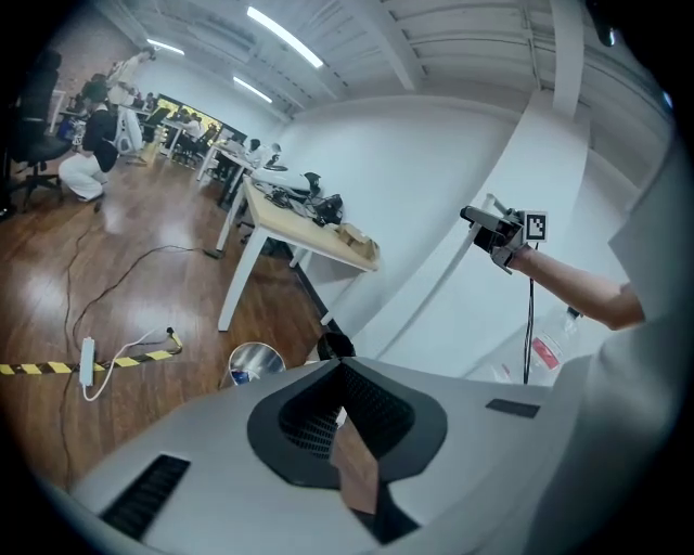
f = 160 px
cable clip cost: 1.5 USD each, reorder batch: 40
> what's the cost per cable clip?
Each cable clip costs 1.5 USD.
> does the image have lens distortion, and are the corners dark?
Yes, it has strong fisheye distortion and the corners are black.
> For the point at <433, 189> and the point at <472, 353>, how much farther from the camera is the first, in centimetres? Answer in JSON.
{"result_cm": 35}
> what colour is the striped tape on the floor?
The tape is yellow and black.
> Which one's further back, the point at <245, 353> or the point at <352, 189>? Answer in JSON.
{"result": "point at <352, 189>"}
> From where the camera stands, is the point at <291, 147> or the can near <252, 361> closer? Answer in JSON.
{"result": "can near <252, 361>"}
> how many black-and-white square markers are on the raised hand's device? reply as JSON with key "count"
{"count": 1}
